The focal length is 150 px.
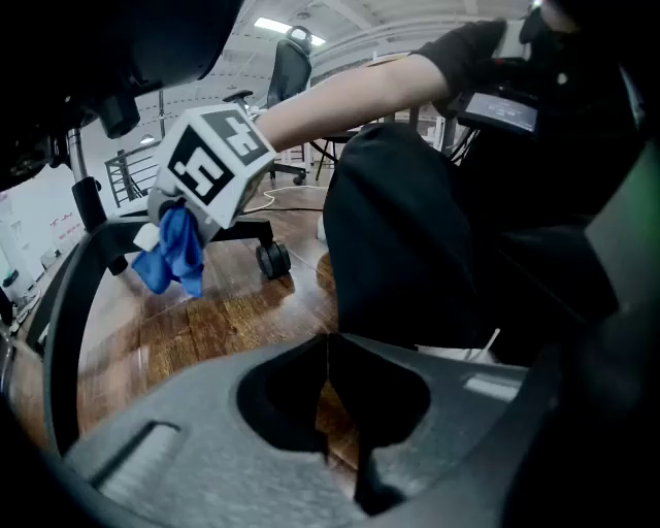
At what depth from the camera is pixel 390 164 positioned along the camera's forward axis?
0.597 ft

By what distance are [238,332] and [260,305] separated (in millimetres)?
52

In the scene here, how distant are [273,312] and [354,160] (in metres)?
0.259

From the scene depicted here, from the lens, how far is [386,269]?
0.576ft

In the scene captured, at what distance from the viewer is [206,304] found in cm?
21.4

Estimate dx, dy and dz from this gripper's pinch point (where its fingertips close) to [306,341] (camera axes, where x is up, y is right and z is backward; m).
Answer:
(0.003, -0.022, 0.022)

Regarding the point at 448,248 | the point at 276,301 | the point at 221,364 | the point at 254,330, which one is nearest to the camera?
the point at 221,364

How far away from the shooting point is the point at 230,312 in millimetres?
208

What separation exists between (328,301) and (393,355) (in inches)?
7.04

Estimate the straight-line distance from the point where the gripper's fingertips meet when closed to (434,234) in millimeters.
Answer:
134

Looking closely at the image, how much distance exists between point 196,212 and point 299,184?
1.009 m

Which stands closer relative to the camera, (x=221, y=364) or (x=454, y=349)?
(x=221, y=364)

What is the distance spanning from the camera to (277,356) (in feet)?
0.209

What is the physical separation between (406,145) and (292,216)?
42.0cm

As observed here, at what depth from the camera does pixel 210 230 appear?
0.160m

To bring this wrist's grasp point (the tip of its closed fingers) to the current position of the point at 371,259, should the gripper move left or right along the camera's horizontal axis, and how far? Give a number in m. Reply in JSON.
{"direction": "right", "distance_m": 0.044}

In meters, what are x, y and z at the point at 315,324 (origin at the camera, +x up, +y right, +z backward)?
(-0.090, -0.020, -0.205)

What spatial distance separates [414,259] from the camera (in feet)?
0.513

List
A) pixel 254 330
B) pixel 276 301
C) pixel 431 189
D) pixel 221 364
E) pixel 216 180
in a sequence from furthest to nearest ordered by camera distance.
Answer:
pixel 276 301
pixel 254 330
pixel 431 189
pixel 216 180
pixel 221 364

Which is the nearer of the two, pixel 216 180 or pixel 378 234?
pixel 216 180

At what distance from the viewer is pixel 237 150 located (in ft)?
0.293

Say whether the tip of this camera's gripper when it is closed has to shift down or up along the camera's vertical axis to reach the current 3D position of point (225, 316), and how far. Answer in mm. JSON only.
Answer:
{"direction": "down", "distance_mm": 33}

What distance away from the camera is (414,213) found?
157 millimetres

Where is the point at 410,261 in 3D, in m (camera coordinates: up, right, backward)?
(-0.002, 0.088, -0.158)

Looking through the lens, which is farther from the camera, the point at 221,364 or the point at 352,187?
the point at 352,187

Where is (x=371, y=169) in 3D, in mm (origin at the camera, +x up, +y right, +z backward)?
(122, 57, -191)
